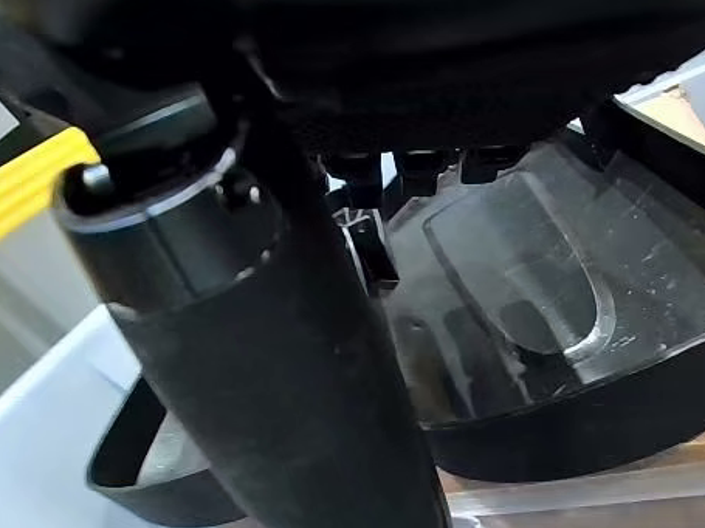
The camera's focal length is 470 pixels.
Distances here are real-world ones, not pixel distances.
The estimated distance from pixel [419, 431] to pixel [271, 400] is 34 millimetres.
The estimated distance from pixel [341, 42] to pixel [275, 499] is 67 millimetres.
The estimated distance from pixel [694, 229] to pixel [230, 454] is 187 millimetres.
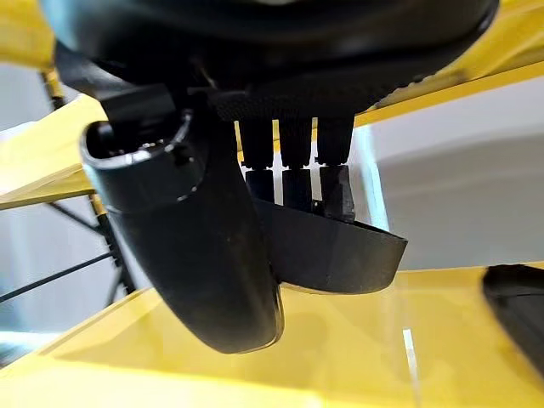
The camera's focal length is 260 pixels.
The estimated distance from pixel [204, 140] to pixel [232, 339] is 61 millimetres.
The estimated distance from pixel [294, 227] to pixel [405, 77] is 56 millimetres.
The estimated distance from pixel [67, 79] to pixel [291, 277] is 82 millimetres.
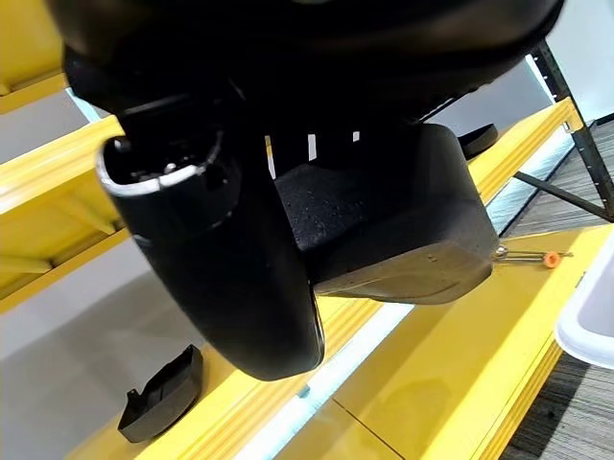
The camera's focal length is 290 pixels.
The estimated distance from pixel [221, 221] to pixel [269, 280] is 20 millimetres.
The estimated distance from pixel [446, 170] to pixel [177, 253] is 74 millimetres.
The estimated distance from pixel [295, 293] to pixel [178, 236] is 34 millimetres.
